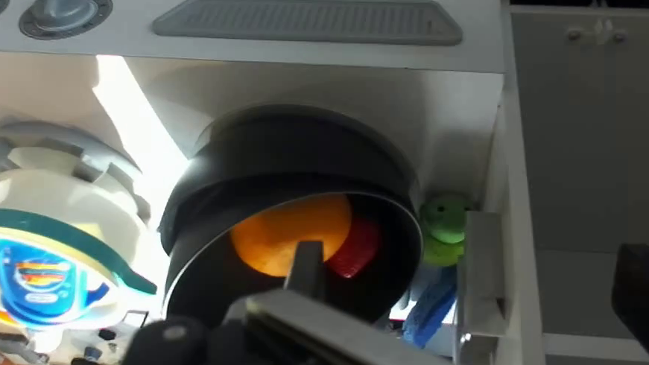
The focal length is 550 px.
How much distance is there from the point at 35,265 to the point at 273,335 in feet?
1.10

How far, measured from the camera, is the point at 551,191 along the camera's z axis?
0.49 meters

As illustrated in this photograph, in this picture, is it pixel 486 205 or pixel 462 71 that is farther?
pixel 486 205

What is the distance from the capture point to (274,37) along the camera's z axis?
338mm

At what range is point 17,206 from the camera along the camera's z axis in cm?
36.8

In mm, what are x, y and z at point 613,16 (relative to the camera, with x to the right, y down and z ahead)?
(195, -112, 356)

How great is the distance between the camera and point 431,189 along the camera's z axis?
0.39 meters

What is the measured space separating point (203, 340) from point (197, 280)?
27.5 centimetres

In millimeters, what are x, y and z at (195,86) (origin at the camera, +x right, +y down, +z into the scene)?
(-79, -59, 347)

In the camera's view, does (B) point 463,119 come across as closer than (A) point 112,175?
Yes

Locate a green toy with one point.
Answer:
[444,219]

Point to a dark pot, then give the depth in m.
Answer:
(292, 149), 0.315 m

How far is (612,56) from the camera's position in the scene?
0.38m

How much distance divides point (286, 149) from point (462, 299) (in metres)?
0.13

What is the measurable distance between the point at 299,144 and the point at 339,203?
2.00 inches

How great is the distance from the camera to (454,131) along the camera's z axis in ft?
1.11

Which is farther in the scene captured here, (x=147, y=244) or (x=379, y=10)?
(x=147, y=244)

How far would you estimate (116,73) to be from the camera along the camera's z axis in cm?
35.0

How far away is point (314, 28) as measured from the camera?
1.123 feet
